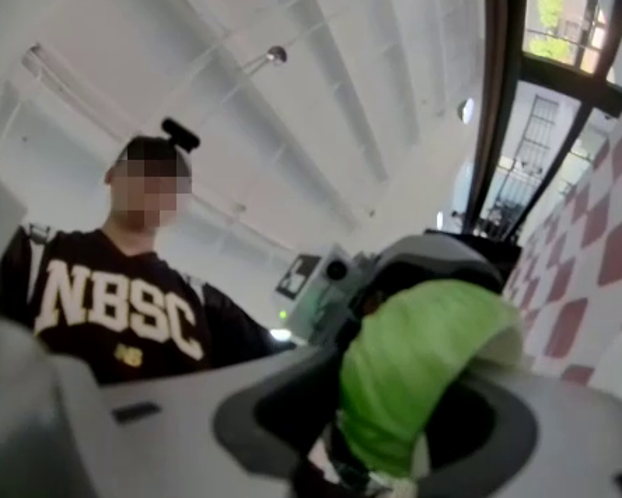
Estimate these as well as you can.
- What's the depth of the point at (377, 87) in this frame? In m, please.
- approximately 3.499 meters
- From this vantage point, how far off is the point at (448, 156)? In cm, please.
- approximately 445.2 centimeters
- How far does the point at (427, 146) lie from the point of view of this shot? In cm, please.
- approximately 475.7 centimeters
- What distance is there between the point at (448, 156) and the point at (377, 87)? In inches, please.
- approximately 103.7 inches
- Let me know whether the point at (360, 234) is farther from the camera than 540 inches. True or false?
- false
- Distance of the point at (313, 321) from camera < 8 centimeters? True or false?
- false
